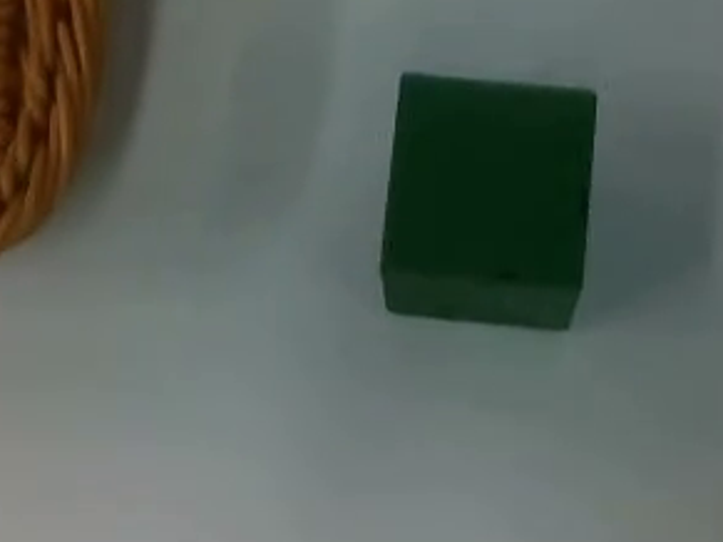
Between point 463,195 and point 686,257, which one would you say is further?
point 686,257

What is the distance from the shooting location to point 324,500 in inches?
15.39

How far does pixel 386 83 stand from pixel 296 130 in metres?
0.028

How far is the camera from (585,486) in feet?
1.268

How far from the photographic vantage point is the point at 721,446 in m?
0.387

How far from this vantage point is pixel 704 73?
415mm

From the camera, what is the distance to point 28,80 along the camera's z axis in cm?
35.8

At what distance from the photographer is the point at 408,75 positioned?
1.216ft

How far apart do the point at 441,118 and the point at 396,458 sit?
0.091 meters

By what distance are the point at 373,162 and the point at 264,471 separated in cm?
8.9

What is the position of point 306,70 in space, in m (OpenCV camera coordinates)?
(-0.015, -0.055, 0.424)

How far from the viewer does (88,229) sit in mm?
416

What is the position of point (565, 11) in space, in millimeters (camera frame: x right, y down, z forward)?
(57, -72, 423)

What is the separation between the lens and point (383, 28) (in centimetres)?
42.6

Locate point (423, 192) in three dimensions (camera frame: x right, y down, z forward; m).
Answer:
(0.015, -0.019, 0.360)

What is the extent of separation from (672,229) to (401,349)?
0.261ft

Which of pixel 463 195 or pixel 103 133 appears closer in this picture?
pixel 463 195

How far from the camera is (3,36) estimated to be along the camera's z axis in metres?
0.419

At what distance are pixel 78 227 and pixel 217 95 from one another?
0.173 ft

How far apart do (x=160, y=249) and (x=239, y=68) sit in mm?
56
